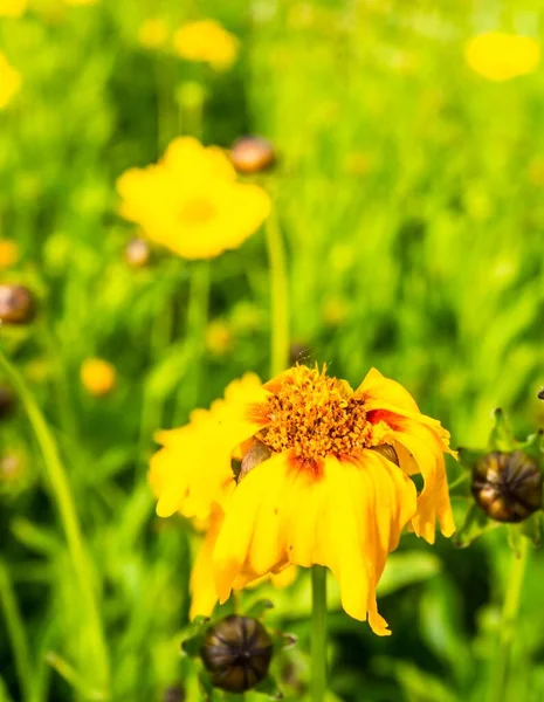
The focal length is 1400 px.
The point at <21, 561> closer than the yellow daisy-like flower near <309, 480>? no
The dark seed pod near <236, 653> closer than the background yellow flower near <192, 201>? yes
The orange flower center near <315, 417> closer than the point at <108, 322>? yes
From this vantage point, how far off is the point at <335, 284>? 43 centimetres
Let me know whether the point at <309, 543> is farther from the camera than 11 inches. no
